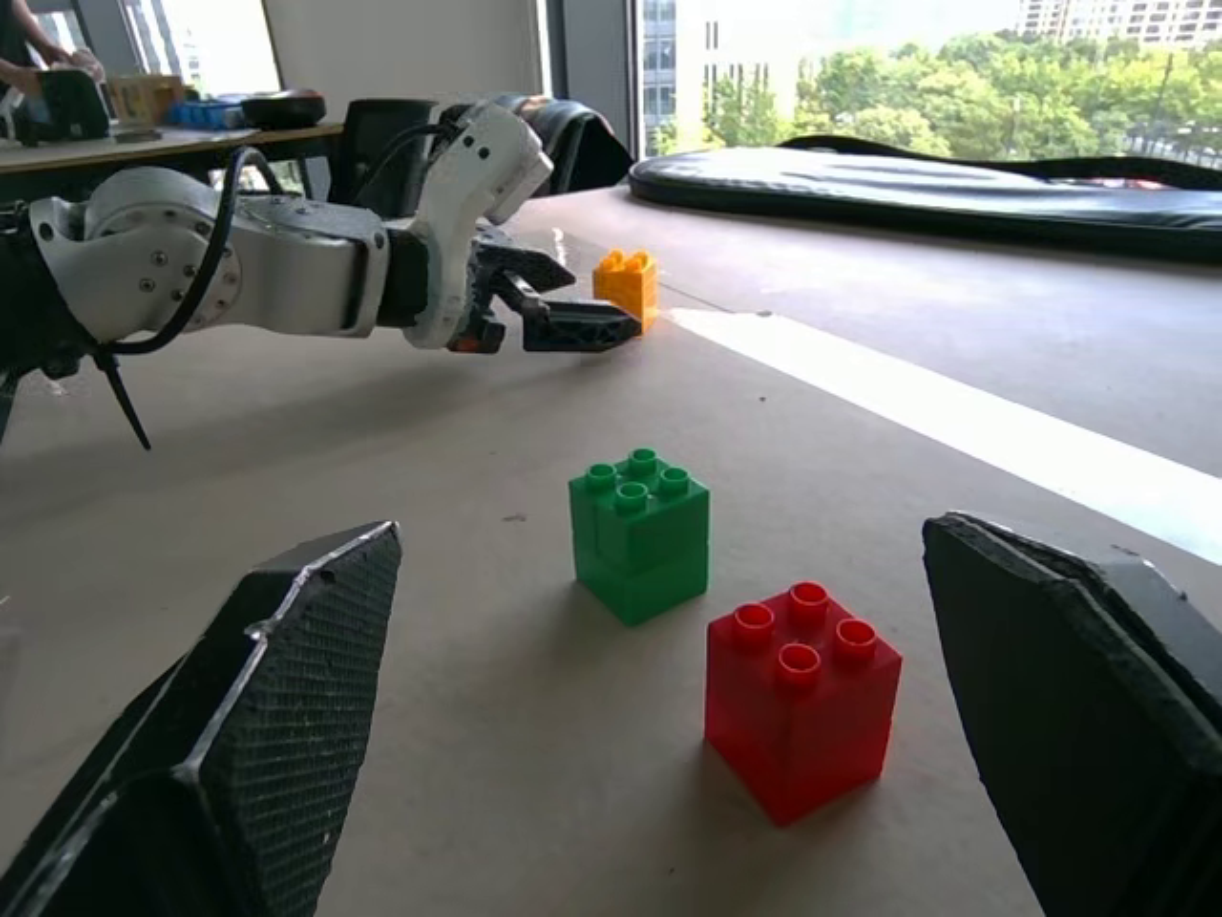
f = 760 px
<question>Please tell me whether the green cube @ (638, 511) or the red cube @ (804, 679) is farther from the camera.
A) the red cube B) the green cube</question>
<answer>B)</answer>
